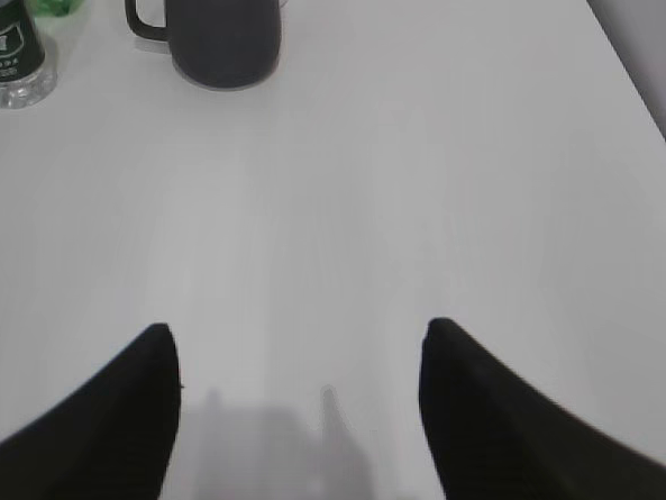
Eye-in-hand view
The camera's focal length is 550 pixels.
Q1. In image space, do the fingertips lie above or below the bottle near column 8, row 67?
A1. Below

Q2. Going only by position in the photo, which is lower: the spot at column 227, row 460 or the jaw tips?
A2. The spot at column 227, row 460

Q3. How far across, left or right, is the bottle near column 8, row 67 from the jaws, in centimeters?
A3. Left 19.4 cm

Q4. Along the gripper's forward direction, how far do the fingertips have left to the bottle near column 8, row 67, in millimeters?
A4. About 299 mm

